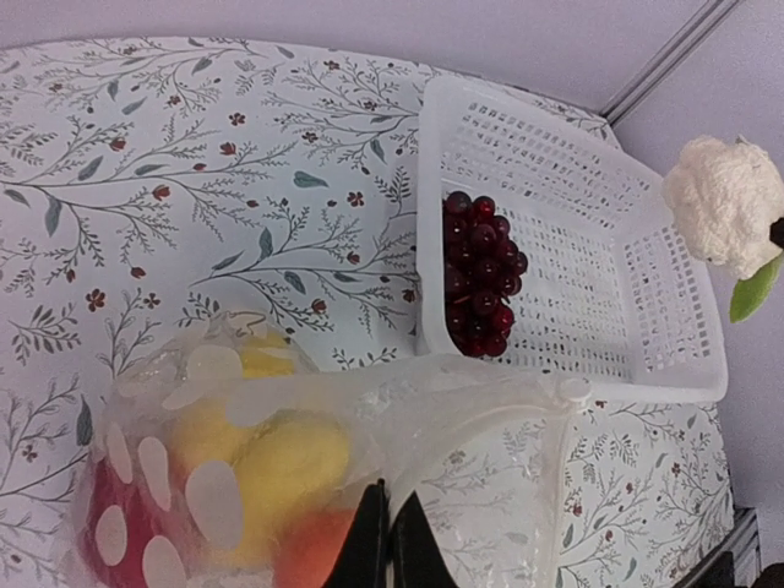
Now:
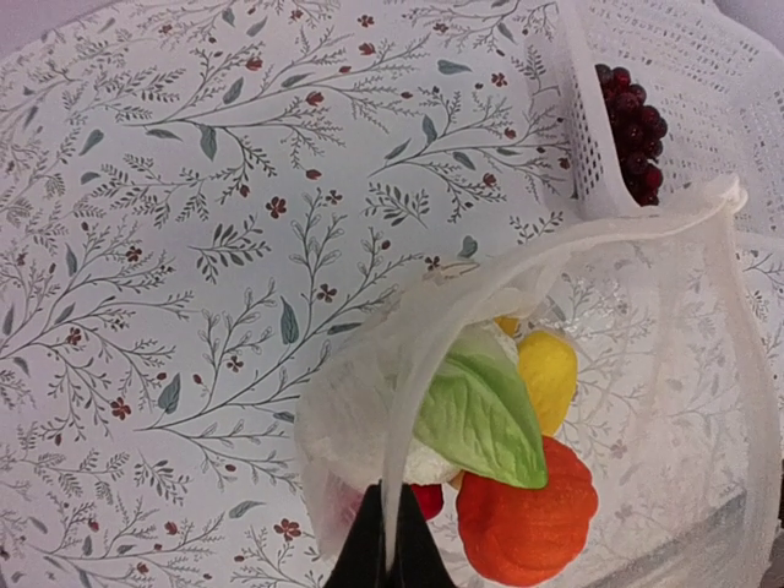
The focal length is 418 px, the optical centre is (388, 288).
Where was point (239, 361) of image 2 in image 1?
[33, 452]
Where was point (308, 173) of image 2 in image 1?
[133, 270]
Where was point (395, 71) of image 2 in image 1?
[248, 176]
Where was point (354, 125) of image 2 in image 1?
[191, 228]
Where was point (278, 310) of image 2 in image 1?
[77, 408]
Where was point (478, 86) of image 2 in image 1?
[331, 203]
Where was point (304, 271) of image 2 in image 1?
[108, 373]
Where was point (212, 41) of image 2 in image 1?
[90, 111]
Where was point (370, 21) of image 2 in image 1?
[241, 120]
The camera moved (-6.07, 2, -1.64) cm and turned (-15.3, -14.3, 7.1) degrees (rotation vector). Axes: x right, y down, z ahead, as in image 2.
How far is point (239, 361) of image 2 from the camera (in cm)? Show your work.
In image 1: (33, 452)
Lens distortion: too large to triangulate
Estimated depth ≈ 29.2 cm
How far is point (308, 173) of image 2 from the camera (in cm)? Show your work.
In image 1: (133, 270)
Lens distortion: too large to triangulate
Estimated depth ≈ 32.0 cm
